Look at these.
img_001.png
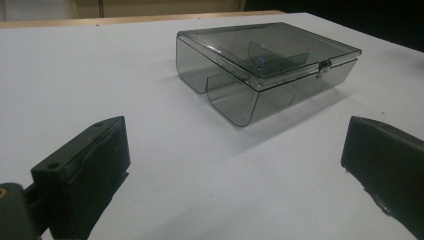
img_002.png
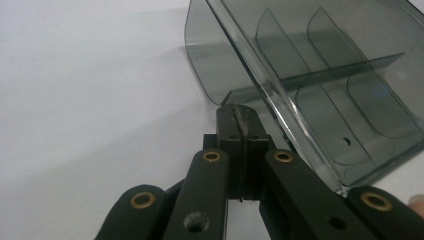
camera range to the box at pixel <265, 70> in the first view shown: 186 millimetres
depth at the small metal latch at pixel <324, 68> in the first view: 225 millimetres
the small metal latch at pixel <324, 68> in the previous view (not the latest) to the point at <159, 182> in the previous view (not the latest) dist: 197 millimetres
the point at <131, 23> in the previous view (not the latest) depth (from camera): 387 millimetres
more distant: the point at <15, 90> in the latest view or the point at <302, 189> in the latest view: the point at <15, 90> in the latest view
